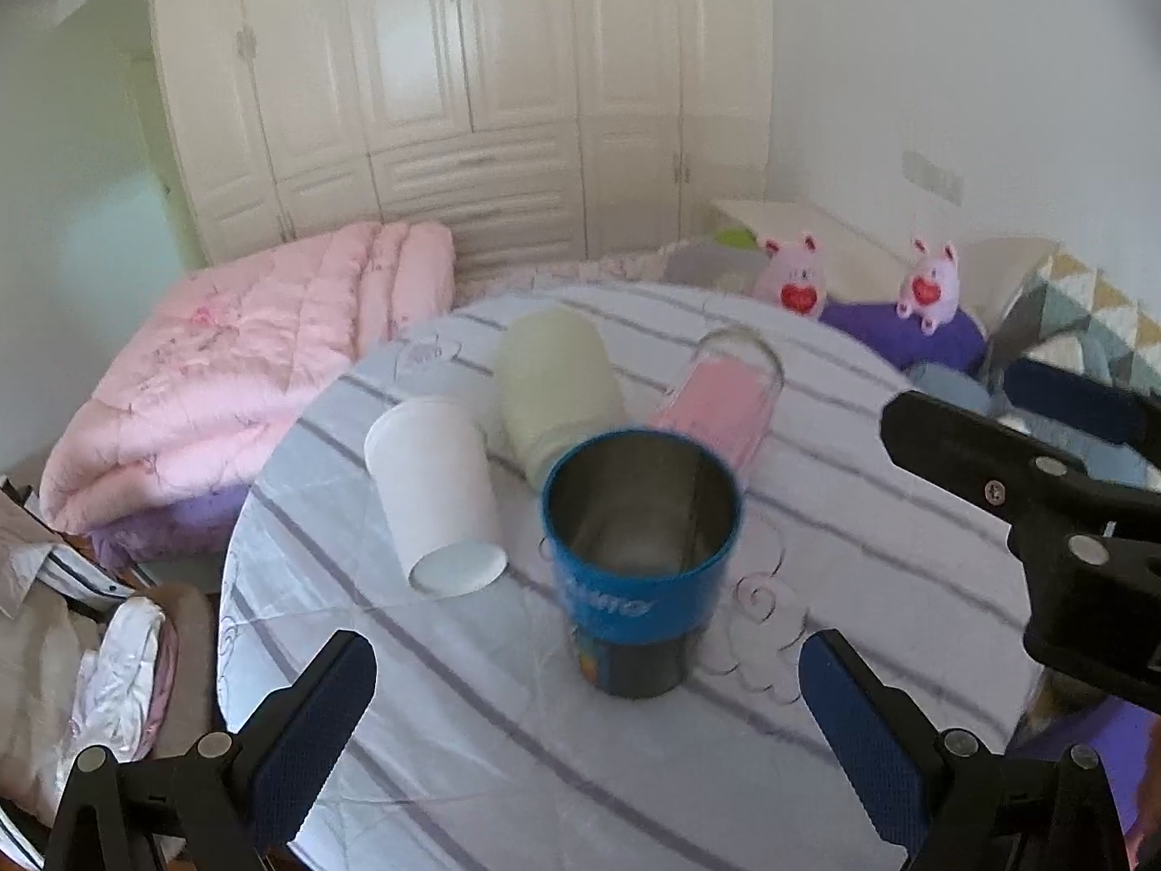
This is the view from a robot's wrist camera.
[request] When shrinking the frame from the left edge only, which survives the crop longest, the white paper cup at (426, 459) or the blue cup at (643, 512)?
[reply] The blue cup.
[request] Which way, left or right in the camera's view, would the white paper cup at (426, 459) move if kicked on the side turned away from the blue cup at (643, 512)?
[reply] Right.
